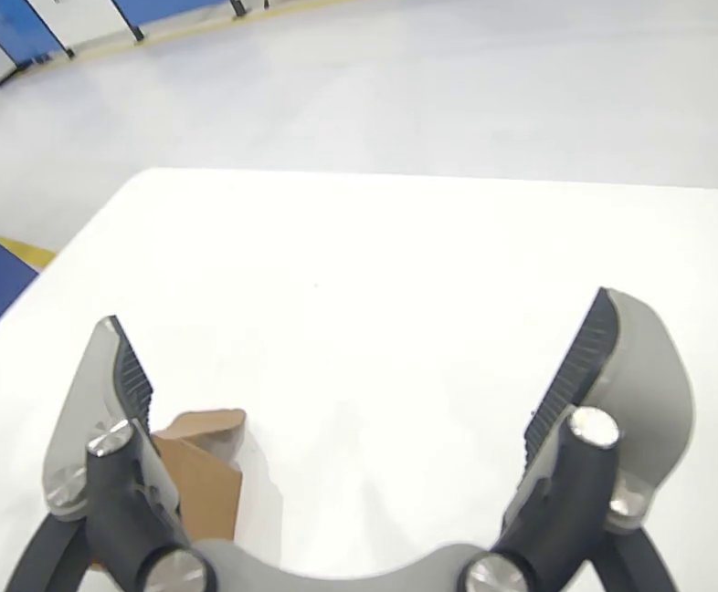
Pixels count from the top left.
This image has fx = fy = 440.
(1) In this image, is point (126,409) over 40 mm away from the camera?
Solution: Yes.
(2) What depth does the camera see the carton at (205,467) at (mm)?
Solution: 332 mm.
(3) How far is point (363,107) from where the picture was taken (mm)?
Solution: 2065 mm.
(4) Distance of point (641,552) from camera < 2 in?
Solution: No.
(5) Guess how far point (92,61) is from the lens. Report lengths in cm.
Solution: 437.2 cm.
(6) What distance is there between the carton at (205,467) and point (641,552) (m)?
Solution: 0.317 m.
